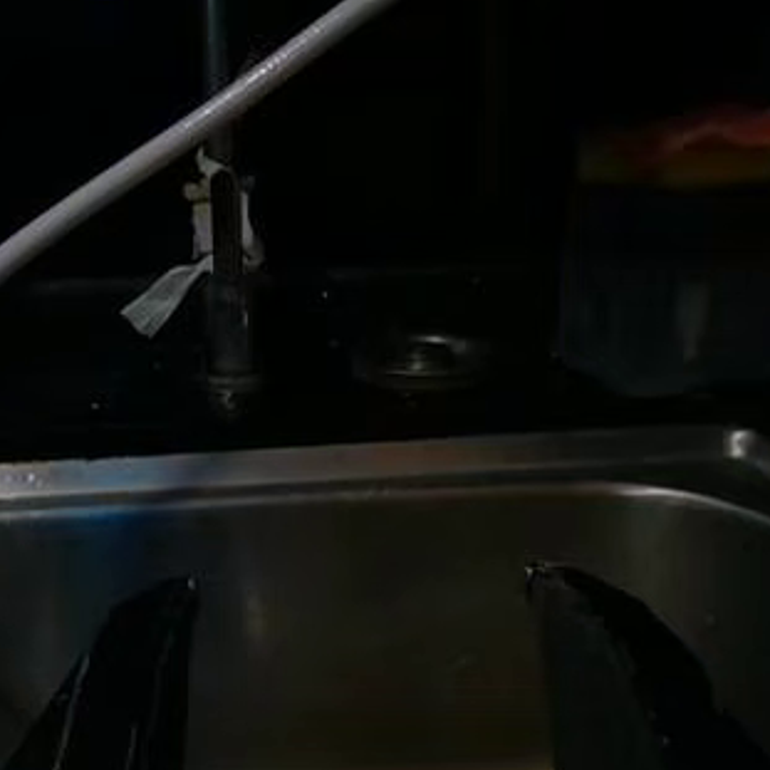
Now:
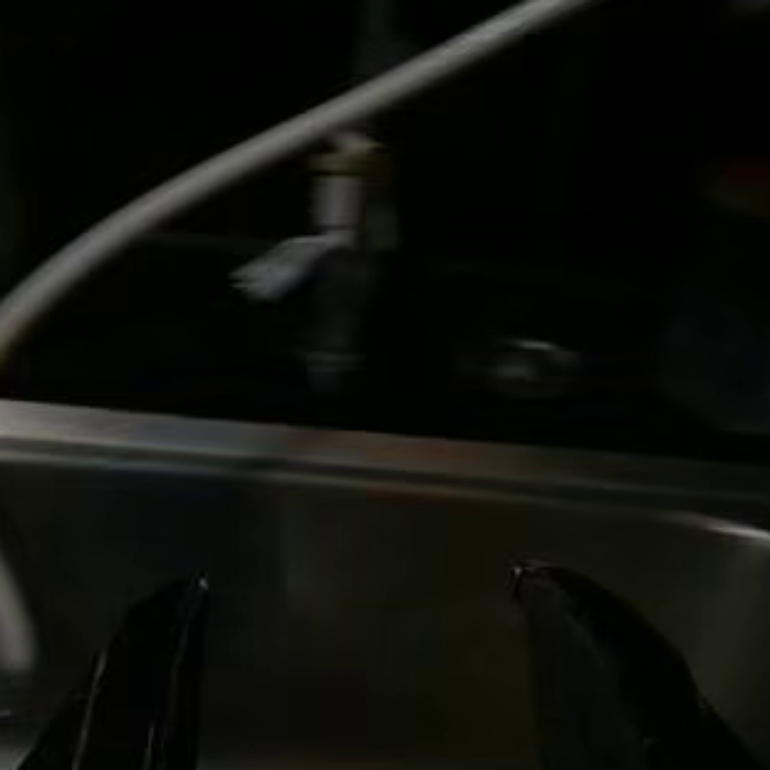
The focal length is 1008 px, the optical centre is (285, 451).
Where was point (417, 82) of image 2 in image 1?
[235, 101]
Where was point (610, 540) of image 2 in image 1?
[526, 521]
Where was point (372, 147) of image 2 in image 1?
[216, 170]
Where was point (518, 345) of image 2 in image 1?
[417, 341]
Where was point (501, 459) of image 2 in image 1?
[407, 456]
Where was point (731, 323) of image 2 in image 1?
[617, 289]
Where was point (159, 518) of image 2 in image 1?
[75, 563]
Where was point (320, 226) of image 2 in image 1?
[199, 254]
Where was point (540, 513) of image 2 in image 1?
[452, 504]
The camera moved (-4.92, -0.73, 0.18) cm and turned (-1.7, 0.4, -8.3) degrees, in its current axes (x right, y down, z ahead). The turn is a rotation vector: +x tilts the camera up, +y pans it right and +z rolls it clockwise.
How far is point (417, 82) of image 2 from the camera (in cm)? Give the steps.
Match in image 1: (235, 101)
Lens distortion: small
With the camera's turn undone = (235, 101) rotated by (1.7, -0.4, 8.3) degrees = (281, 63)
Shift in x = 281 − 417 = -136 px
Pixels from centre = 281 − 285 = -4 px
Depth = (focal length × move right − pixels from centre × move ahead) ÷ shift = (1008 × (-4.92) − (-4) × 0.18) ÷ (-136) = (-4959.36 − (-0.72)) ÷ (-136) = -4958.64 ÷ (-136) = 36.5 cm
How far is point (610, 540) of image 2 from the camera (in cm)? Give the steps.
Match in image 1: (526, 521)
Lens distortion: small
With the camera's turn undone = (526, 521) rotated by (1.7, -0.4, 8.3) degrees = (508, 524)
Shift in x = 508 − 610 = -102 px
Pixels from centre = 508 − 285 = 223 px
Depth = (focal length × move right − pixels from centre × move ahead) ÷ shift = (1008 × (-4.92) − 223 × 0.18) ÷ (-102) = (-4959.36 − 40.14) ÷ (-102) = -4999.5 ÷ (-102) = 49.0 cm
